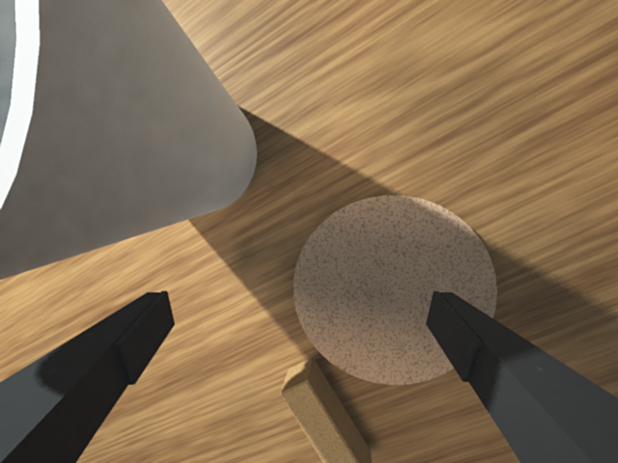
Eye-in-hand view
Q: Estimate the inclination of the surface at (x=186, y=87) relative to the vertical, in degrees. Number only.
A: 7
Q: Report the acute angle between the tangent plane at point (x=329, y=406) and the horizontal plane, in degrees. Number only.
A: 89
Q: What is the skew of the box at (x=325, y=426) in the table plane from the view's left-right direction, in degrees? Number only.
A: 58
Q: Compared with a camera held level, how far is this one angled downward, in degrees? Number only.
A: 79
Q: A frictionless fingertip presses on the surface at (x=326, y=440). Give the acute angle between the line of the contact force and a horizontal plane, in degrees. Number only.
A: 90
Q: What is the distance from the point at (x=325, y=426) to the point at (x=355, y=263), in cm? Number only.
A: 8
